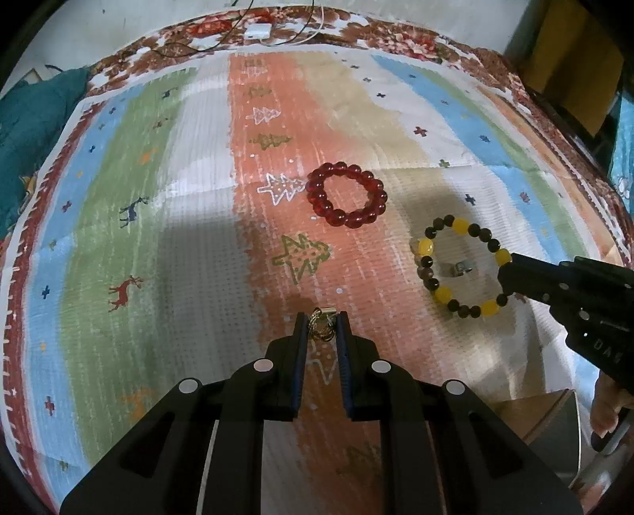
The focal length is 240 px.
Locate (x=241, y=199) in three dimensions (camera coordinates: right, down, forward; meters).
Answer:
(-0.066, -0.051, 0.189)

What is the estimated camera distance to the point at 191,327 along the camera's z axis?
0.456ft

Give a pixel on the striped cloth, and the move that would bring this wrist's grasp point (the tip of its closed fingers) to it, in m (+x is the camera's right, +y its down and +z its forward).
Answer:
(197, 197), offset (-0.105, -0.089, 0.054)

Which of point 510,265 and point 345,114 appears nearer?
point 510,265

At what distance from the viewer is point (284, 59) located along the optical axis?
34.3cm

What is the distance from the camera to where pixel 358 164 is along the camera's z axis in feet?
0.73

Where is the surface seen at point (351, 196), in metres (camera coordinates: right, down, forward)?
(0.026, -0.056, 0.203)

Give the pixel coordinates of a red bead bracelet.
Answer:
[348, 200]

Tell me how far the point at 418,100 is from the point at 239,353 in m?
0.44

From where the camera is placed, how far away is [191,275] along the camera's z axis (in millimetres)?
155

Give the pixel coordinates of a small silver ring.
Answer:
(459, 269)

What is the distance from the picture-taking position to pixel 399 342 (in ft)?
0.50

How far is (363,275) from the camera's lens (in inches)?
6.77

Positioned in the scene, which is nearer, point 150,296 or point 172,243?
point 150,296

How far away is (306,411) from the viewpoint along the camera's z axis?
0.12m

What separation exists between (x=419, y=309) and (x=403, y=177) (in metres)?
0.13

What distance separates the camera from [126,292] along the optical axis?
140 millimetres

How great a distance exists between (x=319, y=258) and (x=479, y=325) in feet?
0.46

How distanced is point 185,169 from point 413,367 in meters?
0.26

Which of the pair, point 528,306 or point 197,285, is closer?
point 197,285
